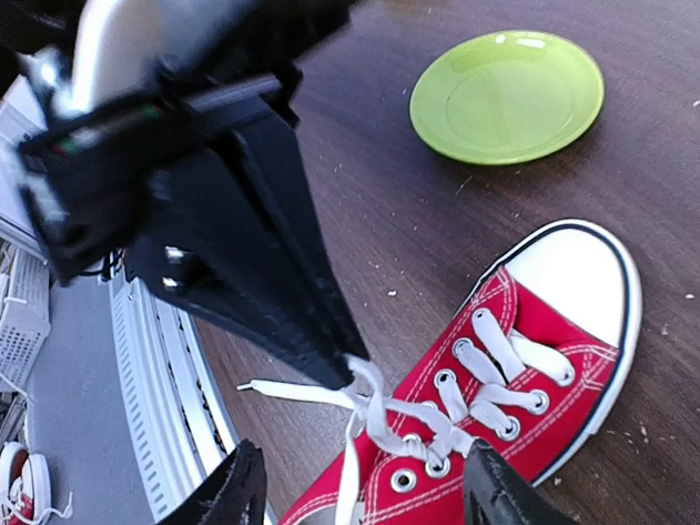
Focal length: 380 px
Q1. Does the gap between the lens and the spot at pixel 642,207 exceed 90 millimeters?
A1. Yep

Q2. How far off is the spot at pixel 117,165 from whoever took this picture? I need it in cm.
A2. 7.3 centimeters

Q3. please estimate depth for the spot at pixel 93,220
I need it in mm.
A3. 73 millimeters

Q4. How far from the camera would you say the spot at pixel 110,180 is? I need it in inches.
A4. 2.8 inches

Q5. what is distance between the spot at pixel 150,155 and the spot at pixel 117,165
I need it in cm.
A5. 0.9 centimeters

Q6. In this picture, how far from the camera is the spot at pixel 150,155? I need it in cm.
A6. 7.8 centimeters

